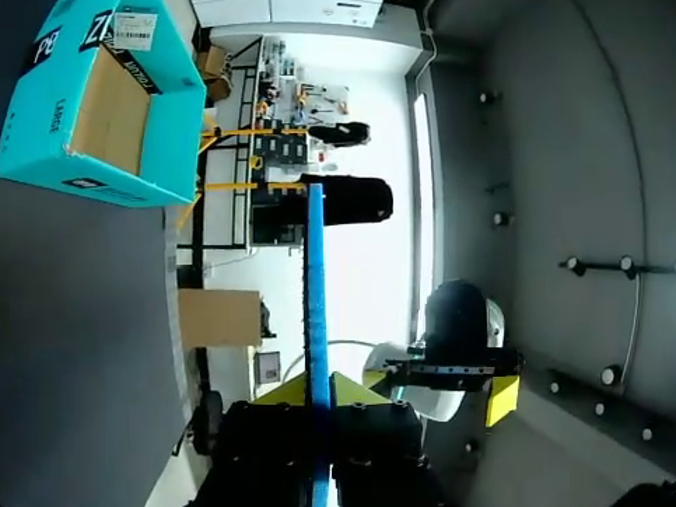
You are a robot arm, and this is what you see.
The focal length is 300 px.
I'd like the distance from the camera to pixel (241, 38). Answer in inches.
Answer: Estimated at 97 in.
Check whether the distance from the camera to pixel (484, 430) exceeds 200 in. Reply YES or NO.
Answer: NO
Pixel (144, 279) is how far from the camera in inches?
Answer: Around 24 in.
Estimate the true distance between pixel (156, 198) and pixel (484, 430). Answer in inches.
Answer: Looks like 150 in.
